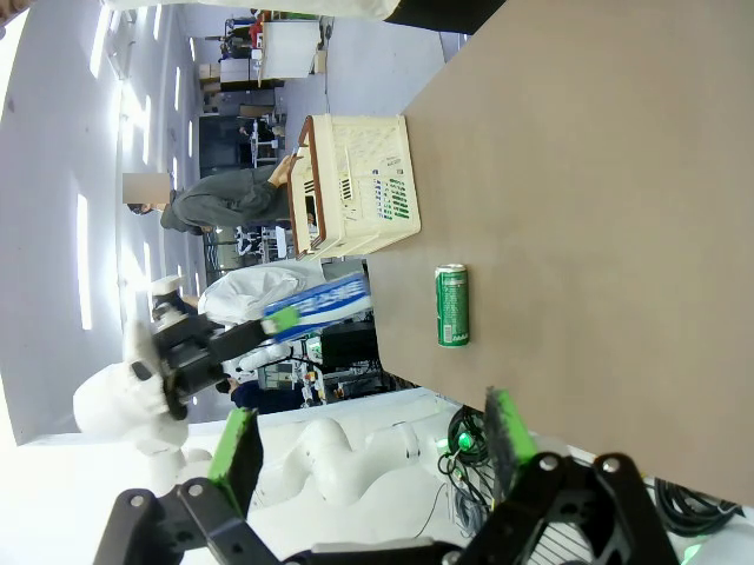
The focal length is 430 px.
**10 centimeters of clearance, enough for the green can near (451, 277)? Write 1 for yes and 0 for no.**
1

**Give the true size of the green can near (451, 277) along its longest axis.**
13.1 centimeters

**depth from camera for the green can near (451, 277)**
66.4 centimeters

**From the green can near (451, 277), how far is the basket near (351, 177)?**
28.5 centimeters

